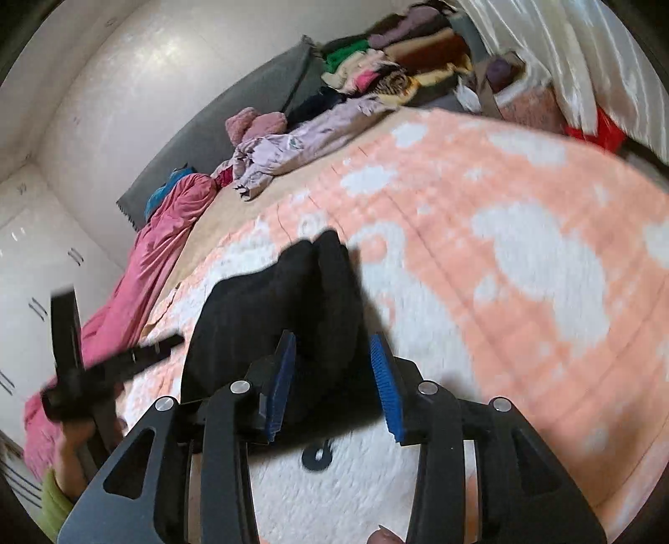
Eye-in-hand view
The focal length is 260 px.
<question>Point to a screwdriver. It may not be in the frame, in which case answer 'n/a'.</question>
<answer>n/a</answer>
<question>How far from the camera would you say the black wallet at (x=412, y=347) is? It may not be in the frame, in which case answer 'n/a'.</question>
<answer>n/a</answer>
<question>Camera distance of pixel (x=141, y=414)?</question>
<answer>Roughly 13.3 in</answer>
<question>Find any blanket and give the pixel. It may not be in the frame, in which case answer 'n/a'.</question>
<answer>(x=523, y=272)</answer>
